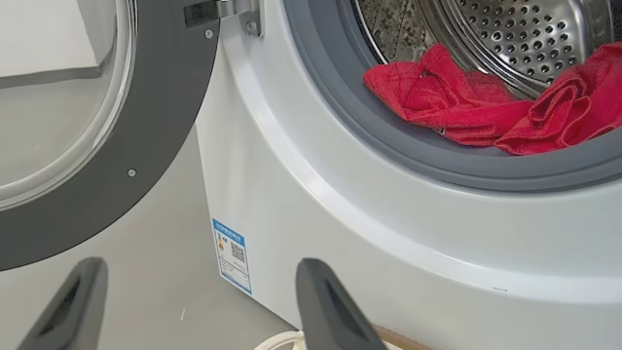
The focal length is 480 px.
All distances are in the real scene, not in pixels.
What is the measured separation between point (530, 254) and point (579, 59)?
1.230 feet

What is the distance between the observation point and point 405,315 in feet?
1.616

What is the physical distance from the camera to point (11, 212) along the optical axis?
0.388m

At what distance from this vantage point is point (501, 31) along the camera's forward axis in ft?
2.425

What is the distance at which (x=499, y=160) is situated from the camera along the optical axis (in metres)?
0.393

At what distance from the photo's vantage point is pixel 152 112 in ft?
1.464

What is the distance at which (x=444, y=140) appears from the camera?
1.478ft

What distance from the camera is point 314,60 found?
1.528 ft

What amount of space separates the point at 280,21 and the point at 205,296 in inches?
17.46

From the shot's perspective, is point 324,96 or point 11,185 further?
point 324,96

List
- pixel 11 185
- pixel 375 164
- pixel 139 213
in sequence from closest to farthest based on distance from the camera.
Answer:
pixel 11 185
pixel 375 164
pixel 139 213

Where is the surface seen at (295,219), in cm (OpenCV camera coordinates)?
(-1.8, 5.0, 54.6)

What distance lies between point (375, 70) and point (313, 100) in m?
0.060

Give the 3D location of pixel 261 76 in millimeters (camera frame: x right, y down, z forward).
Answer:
(-54, -103, 519)

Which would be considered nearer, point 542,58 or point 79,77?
point 79,77

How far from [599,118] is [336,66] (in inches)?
7.82

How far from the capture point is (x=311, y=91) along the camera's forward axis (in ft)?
1.591

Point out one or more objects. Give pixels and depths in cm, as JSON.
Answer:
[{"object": "perforated steel drum", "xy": [518, 0], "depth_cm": 71.2}]
